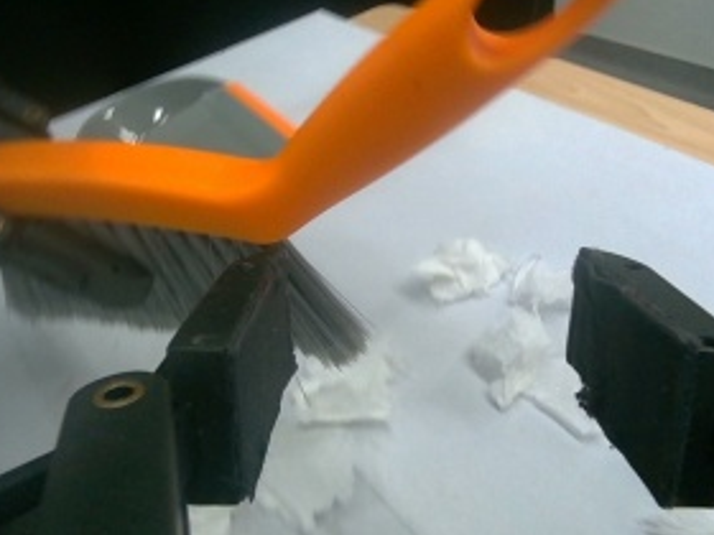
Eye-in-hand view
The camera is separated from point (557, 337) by 26.6 cm.
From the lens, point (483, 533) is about 21.3 cm away.
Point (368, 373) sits 26.6 cm from the camera.
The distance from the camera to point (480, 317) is 28.8 cm.
